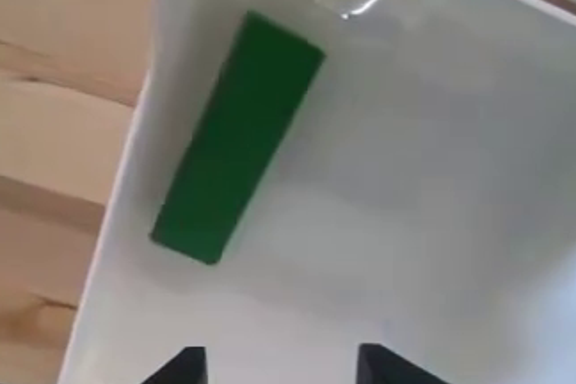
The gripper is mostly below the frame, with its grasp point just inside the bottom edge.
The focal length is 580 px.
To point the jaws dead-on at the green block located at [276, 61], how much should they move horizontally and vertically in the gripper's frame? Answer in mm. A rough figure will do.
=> 2 right, then 54 up
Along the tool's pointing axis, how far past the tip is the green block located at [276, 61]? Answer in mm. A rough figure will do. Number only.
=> 81
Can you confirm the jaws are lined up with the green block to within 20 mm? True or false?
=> false
